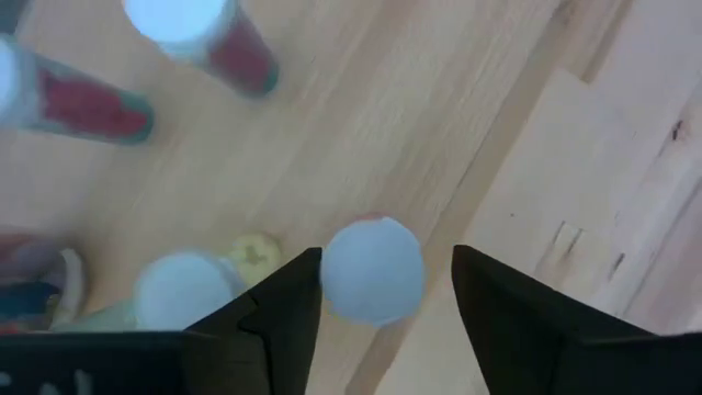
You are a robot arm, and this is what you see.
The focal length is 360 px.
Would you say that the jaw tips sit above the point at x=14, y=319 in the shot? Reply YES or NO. YES.
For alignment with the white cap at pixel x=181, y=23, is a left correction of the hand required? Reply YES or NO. YES.
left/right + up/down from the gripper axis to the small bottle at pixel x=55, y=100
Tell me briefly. The gripper should go 3.8 inches left and 1.9 inches up.
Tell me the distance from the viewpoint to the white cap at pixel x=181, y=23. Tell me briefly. Approximately 3.5 inches.
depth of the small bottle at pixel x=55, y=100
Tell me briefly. Somewhere near 4.0 inches.
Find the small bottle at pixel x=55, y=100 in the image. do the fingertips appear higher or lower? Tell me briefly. In the image, the fingertips appear lower than the small bottle at pixel x=55, y=100.
